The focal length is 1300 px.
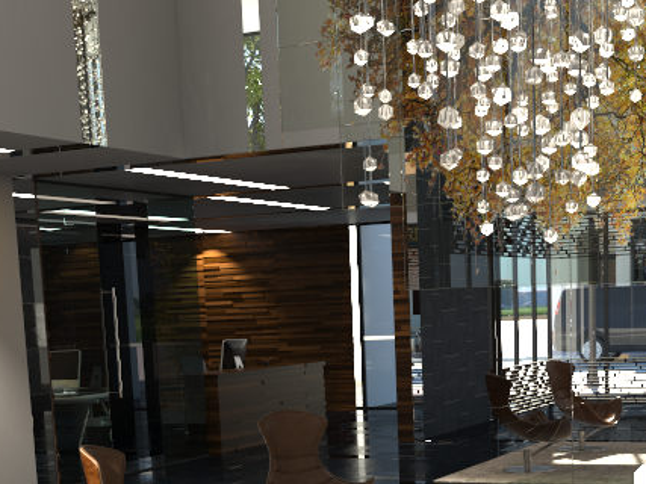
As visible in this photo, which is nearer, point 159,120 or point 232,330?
point 159,120

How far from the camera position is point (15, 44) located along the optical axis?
366 inches

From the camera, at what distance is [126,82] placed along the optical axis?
1040 cm

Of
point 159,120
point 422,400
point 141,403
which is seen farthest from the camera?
point 141,403

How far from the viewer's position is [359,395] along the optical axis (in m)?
20.1

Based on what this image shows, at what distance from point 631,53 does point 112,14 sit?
24.3ft

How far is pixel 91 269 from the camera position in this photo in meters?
12.8

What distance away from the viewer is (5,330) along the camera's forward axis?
1157 cm

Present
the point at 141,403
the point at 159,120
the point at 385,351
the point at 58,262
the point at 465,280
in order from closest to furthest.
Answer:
the point at 465,280 → the point at 159,120 → the point at 58,262 → the point at 141,403 → the point at 385,351

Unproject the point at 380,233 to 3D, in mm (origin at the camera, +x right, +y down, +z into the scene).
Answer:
(872, -93, 20247)

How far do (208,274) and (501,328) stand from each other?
11.8m

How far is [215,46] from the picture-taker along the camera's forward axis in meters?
10.9

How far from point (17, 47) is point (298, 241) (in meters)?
11.4

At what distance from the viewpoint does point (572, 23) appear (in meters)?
8.69

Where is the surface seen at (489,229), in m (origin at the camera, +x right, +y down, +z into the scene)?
(0.47, -0.03, 3.77)

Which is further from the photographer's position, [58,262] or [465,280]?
[58,262]

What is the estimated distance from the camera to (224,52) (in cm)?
1090

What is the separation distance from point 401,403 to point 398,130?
7.11 ft

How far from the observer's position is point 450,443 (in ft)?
32.6

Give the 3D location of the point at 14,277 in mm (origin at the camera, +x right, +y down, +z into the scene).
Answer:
(-2710, 330, 11757)

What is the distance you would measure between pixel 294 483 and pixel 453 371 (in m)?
2.20

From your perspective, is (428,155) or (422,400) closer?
(428,155)

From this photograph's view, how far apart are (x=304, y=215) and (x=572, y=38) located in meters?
15.0
